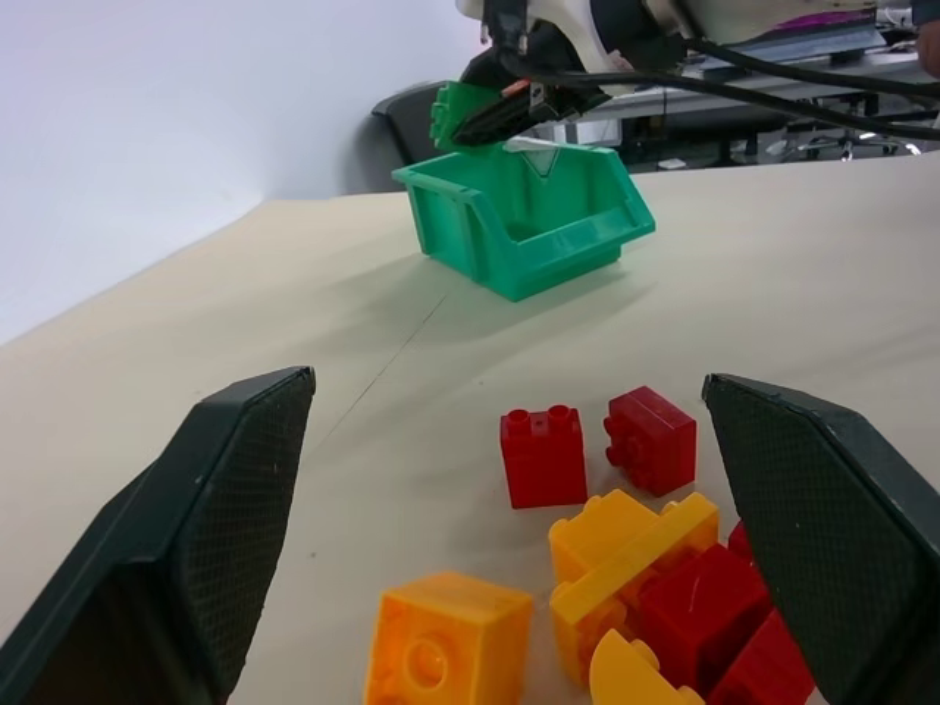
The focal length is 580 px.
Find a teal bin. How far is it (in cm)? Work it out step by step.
Position in the image: (523, 221)
Endpoints: (421, 248), (626, 171)
Size in pixels = √((626 − 421)² + (248 − 171)²) = 219 px
Actual size ≈ 18.7 cm
Distance from the camera = focal length × actual size / size in pixels = 580 × 18.7 / 219 = 49.5 cm
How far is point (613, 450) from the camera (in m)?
0.257
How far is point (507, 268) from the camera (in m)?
0.410
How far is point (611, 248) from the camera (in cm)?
45.3
